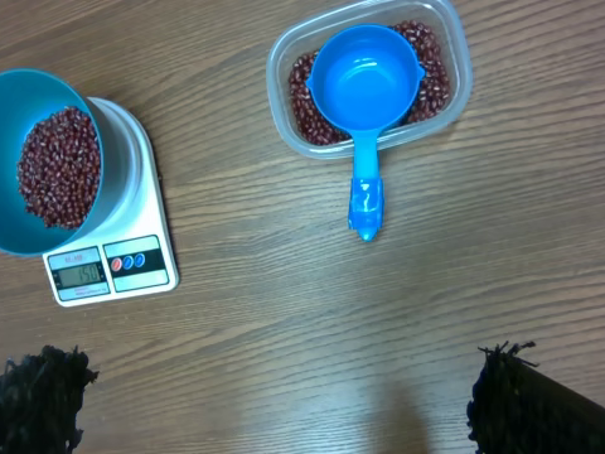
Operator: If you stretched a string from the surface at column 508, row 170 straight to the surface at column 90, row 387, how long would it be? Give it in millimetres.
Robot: Around 510 mm.
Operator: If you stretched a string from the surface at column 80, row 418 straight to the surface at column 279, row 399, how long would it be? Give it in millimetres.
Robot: Around 249 mm.
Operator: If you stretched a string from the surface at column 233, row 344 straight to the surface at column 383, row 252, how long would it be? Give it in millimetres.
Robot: Around 187 mm.
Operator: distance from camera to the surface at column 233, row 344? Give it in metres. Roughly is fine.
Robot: The depth is 0.44 m.
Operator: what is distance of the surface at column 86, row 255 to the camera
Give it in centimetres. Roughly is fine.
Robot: The camera is 44 cm from the surface at column 86, row 255.
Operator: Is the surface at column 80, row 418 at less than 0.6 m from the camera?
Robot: yes
